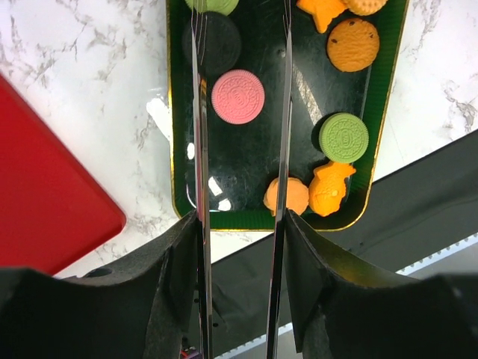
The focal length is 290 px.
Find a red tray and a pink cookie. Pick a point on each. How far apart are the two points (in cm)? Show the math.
Red tray: pixel (57, 213), depth ≈ 27.7 cm
Pink cookie: pixel (237, 96), depth ≈ 24.6 cm
Difference across the image ≈ 20.1 cm
Depth difference = 27.7 − 24.6 = 3.1 cm
Straight-line distance = √(difference across the image² + depth difference²) = √(20.1² + 3.1²) = 20.3 cm
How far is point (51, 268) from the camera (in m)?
0.30
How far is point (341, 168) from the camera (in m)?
0.27
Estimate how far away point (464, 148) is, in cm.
29.0
